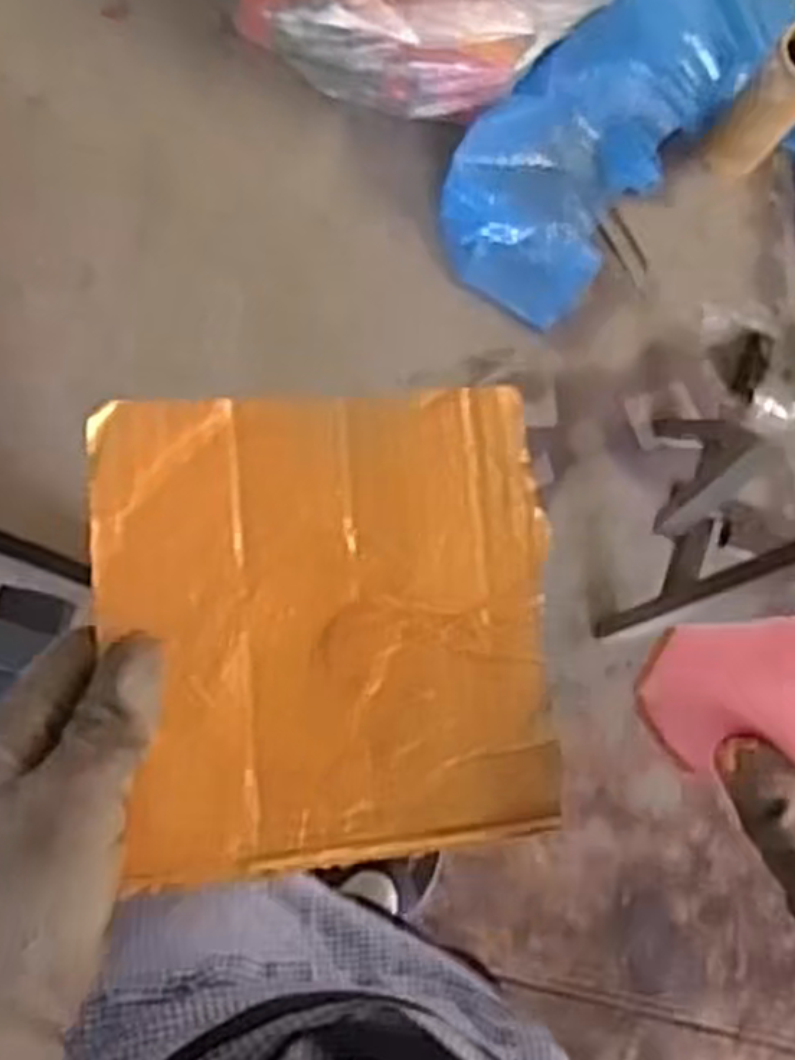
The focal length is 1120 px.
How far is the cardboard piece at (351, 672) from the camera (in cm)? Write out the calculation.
Endpoints: (331, 397), (328, 867)
Physical size ≈ 16.3 cm
Size in pixels = √((331 - 328)² + (867 - 397)²) = 470 px
Distance = focal length · physical size / size in pixels = 1120 · 16.3 / 470 = 38.8 cm
